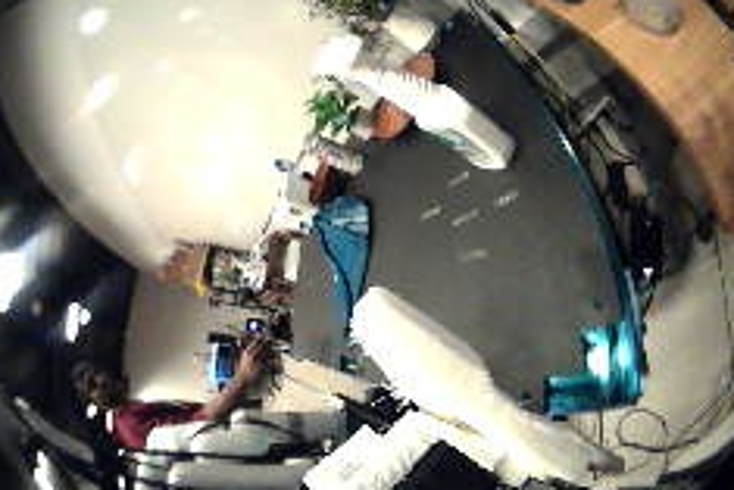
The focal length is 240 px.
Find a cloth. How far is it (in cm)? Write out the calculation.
Position in the image: (342, 220)
Edge pixels: (340, 198), (340, 316)
Apparent size = 316 - 198 = 118 px
True size ≈ 34.4 cm
Distance = focal length * true size / apparent size = 240 * 34.4 / 118 = 70.0 cm
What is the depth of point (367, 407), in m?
0.556
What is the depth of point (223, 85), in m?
0.834
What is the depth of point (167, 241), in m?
2.352
